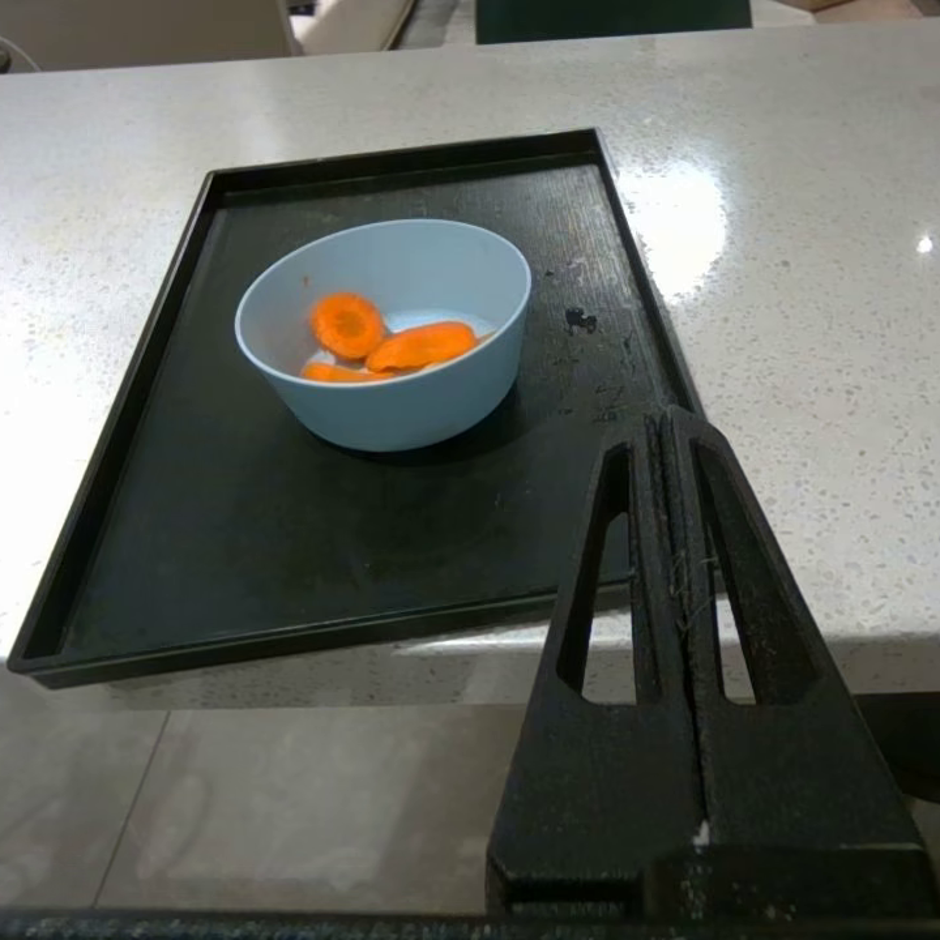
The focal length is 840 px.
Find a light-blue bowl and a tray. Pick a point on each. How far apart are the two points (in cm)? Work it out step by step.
Light-blue bowl: pixel (435, 269), depth ≈ 38.9 cm
Tray: pixel (260, 543), depth ≈ 30.4 cm
Offset across the image ≈ 12.9 cm
Depth offset = 38.9 - 30.4 = 8.5 cm
Straight-line distance = √(offset across the image² + depth offset²) = √(12.9² + 8.5²) = 15.4 cm
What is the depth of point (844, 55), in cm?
62.9
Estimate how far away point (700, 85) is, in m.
0.591
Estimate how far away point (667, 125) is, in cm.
54.7
